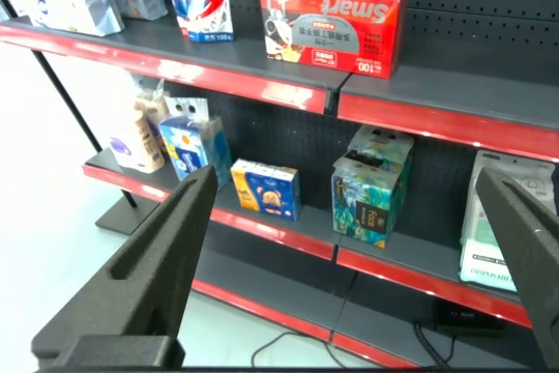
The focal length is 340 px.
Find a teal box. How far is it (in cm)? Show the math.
Pixel: (196, 143)
Opposite edges: (171, 158), (227, 143)
Span in the image = sqrt((227 - 171)^2 + (158 - 143)^2) = 58 px
True span ≈ 15.0 cm
Depth = focal length * true span / span in the image = 340 * 15.0 / 58 = 87.9 cm
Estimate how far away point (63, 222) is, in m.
1.373
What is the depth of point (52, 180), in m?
1.507
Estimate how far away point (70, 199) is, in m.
1.447
